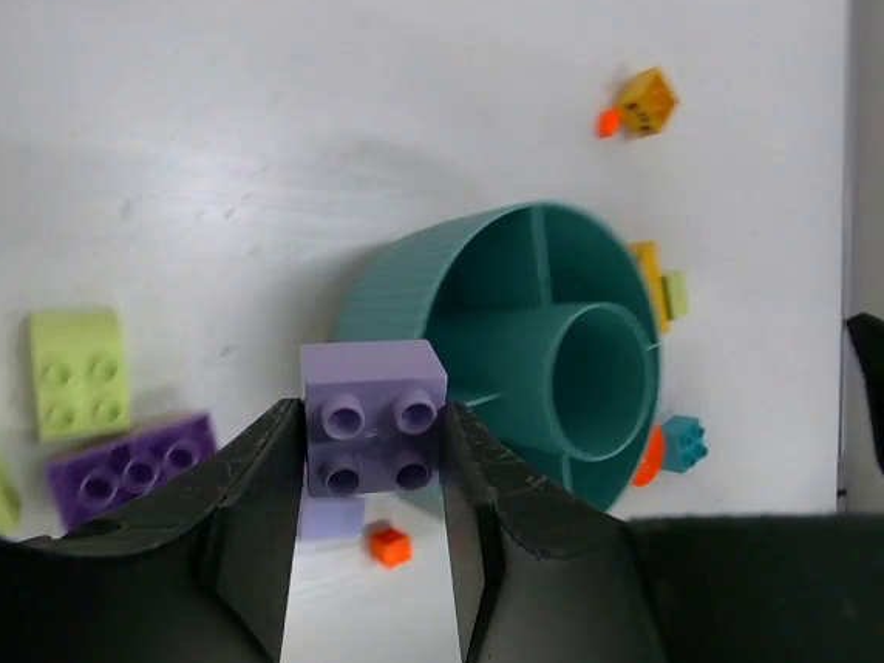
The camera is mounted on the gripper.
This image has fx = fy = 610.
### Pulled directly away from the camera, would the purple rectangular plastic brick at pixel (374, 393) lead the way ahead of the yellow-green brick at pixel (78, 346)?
no

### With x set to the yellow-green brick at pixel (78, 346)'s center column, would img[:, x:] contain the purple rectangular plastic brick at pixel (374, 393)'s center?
yes

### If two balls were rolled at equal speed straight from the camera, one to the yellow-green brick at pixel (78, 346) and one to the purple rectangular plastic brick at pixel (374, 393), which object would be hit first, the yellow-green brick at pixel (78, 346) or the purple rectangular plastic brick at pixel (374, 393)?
the purple rectangular plastic brick

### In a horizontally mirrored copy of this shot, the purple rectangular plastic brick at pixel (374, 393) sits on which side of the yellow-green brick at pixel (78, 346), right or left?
left

